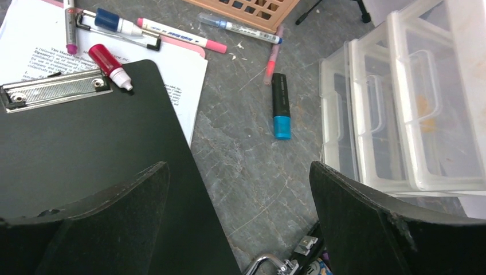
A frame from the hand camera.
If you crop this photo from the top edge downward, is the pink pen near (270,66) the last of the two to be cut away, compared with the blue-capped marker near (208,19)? yes
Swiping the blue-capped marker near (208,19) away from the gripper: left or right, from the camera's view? left
